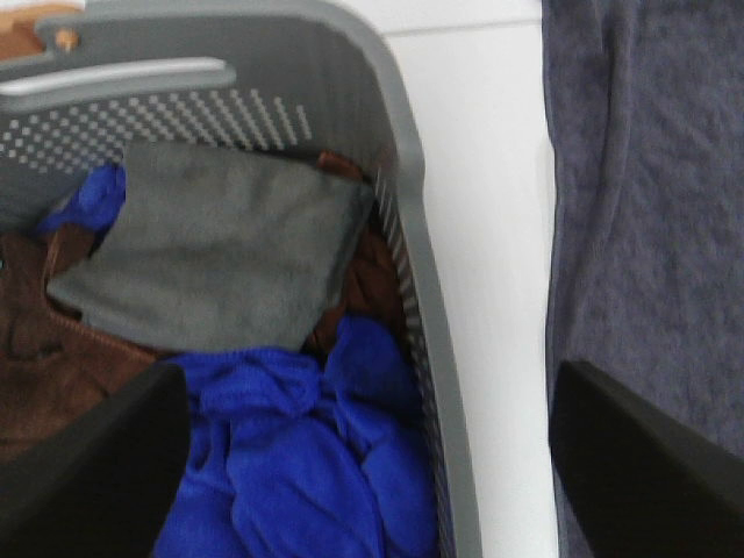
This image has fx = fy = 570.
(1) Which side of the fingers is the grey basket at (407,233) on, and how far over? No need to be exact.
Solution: Roughly 2 centimeters to the right for the grey basket at (407,233).
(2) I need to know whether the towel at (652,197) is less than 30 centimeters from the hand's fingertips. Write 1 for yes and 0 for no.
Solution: 0
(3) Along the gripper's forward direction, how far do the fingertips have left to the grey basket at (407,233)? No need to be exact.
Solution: Looks like 13 centimeters.
